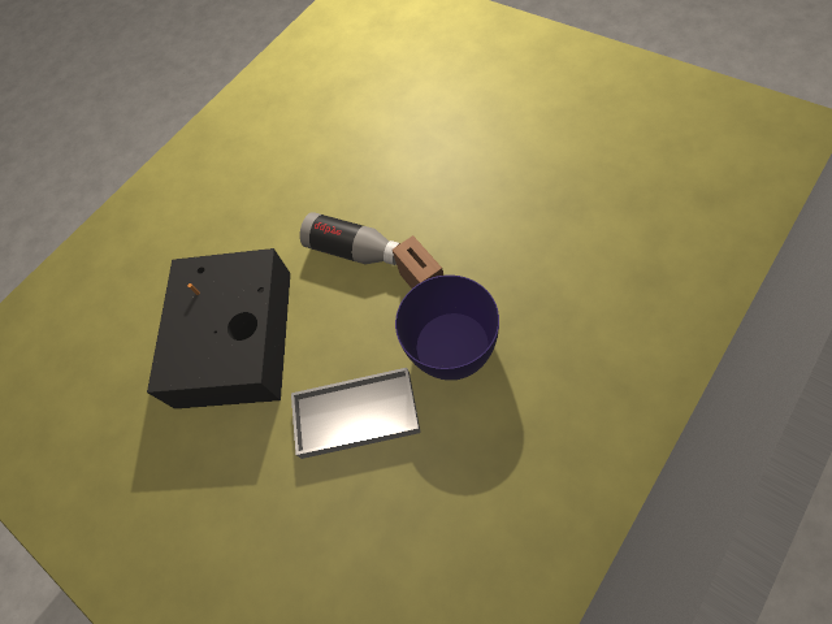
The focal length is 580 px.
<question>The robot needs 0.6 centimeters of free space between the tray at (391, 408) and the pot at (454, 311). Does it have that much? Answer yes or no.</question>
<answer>yes</answer>
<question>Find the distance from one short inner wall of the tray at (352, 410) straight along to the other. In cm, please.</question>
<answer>13.7 centimeters</answer>
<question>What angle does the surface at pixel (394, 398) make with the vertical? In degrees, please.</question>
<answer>90°</answer>
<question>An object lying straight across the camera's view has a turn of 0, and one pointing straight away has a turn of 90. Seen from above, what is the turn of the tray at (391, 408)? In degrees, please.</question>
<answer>10°</answer>
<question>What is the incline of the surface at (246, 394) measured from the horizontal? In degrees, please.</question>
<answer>90°</answer>
